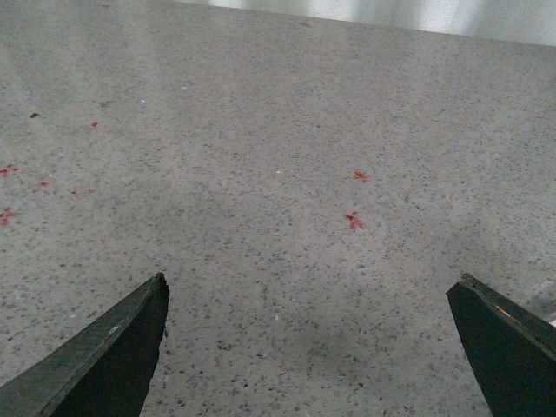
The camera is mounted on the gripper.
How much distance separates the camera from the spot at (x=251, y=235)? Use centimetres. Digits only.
24.2
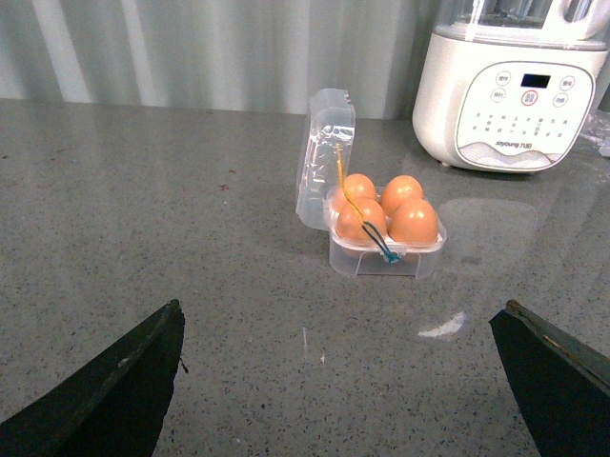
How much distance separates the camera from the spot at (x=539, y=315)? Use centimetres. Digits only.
30.1
